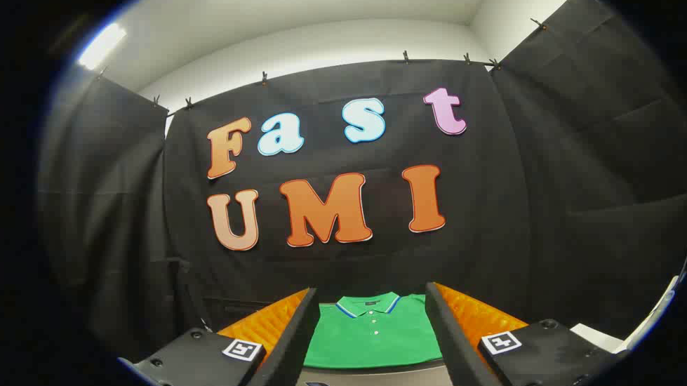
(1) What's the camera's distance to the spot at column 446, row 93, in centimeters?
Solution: 99.8
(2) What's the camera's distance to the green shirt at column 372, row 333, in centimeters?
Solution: 40.8
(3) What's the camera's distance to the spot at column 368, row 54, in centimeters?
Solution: 117.1
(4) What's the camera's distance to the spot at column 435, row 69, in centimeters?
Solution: 103.2
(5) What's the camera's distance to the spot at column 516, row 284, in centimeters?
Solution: 82.4
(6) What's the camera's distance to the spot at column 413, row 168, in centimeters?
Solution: 95.5
